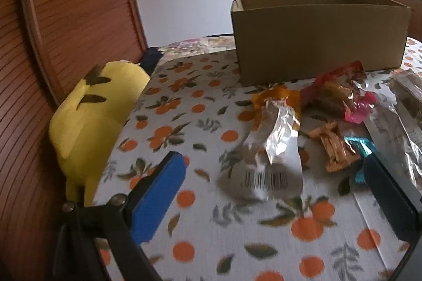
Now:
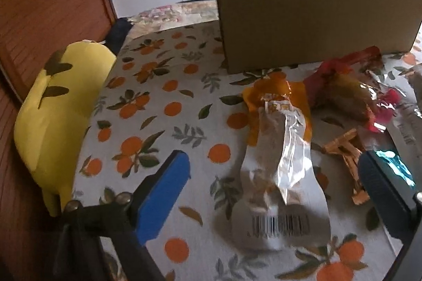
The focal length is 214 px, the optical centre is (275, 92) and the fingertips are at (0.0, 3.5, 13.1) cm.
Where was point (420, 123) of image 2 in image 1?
[393, 116]
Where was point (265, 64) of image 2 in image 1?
[272, 80]
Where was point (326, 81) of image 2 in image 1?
[315, 87]
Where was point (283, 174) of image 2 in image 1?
[271, 143]
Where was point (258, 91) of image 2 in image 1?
[263, 96]
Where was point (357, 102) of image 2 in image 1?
[336, 100]
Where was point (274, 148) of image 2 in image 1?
[268, 129]
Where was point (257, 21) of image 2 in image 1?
[264, 45]
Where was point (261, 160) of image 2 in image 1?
[258, 137]
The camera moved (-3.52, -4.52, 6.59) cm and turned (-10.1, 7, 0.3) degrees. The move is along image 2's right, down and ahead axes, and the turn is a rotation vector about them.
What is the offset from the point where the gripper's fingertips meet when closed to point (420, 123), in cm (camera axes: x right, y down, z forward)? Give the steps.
In image 1: (393, 116)
Lens distortion: too large to triangulate
Estimated depth ≈ 18.0 cm
Right of the camera ≈ 14.9 cm
Down from the camera ≈ 3.2 cm
From the fingertips = (right, down, depth) - fingertips = (14.9, 3.2, 18.0) - (0.0, 3.5, 13.1) = (14.9, -0.3, 4.9) cm
Between the fingers? no
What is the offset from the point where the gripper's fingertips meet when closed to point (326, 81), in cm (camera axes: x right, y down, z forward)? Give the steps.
In image 1: (315, 87)
Lens distortion: small
With the camera's turn undone = (315, 87) rotated by (10.1, -7, -0.3) degrees = (289, 49)
Parallax in x = 289 - 326 = -37 px
Pixels from centre = 289 - 275 = 14 px
Depth = (focal length × move right - pixels from centre × move ahead) / parallax = (214 × (-3.52) - 14 × 6.59) / (-37) = (-753.28 - 92.26) / (-37) = -845.54 / (-37) = 22.9 cm
Right of the camera = (x - centre x) × depth / focal length = (326 - 275) × 22.9 / 214 = 5.5 cm
Down from the camera = (y - centre y) × depth / focal length = (81 - 92) × 22.9 / 214 = -1.2 cm
From the fingertips = (right, down, depth) - fingertips = (5.5, -1.2, 22.9) - (0.0, 3.5, 13.1) = (5.5, -4.7, 9.8) cm
Between the fingers? no
